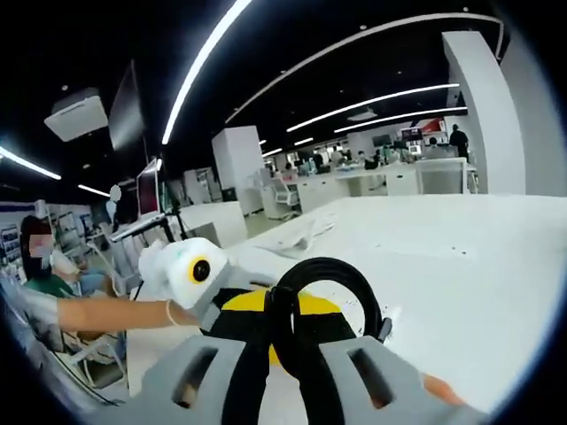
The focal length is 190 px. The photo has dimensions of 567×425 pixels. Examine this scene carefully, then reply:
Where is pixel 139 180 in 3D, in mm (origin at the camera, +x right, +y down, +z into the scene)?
(-785, -174, 800)

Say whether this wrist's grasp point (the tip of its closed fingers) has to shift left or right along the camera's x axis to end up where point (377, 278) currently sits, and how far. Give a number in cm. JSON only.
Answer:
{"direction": "right", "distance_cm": 17.3}

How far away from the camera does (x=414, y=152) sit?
3.614 m

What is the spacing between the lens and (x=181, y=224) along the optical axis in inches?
60.68

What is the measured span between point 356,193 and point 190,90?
307.3 centimetres

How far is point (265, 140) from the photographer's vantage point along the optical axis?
5.075 metres

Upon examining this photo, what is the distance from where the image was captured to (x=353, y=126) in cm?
458.4

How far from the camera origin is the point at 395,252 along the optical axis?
1.222 feet

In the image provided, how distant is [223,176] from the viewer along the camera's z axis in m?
4.794

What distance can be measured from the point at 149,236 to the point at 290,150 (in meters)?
4.605

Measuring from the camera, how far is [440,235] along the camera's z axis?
36.1 cm

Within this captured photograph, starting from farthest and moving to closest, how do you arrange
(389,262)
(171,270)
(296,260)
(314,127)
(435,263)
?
(314,127) → (296,260) → (389,262) → (435,263) → (171,270)

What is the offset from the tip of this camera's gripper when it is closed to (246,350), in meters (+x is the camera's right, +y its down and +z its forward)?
(-0.025, -0.002, -0.071)

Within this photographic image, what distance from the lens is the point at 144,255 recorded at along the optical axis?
16.7 centimetres

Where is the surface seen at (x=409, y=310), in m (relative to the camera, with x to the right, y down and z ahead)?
(0.195, 0.151, 0.206)

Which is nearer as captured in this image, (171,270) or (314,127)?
(171,270)

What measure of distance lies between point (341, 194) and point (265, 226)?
151.8 cm

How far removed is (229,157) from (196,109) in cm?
151.2

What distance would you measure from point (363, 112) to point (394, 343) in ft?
18.090

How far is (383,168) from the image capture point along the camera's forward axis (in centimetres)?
233.2

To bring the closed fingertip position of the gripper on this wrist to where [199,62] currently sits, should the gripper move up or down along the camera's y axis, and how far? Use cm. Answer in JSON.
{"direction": "up", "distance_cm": 189.2}

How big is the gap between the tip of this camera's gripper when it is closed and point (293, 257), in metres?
0.378

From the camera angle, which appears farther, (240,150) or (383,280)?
(240,150)

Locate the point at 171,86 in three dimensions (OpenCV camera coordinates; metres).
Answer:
(-1.777, -2.018, 2.100)

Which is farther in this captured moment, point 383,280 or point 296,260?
point 296,260

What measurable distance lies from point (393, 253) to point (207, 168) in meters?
5.540

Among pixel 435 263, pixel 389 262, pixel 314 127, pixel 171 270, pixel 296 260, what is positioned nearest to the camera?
pixel 171 270
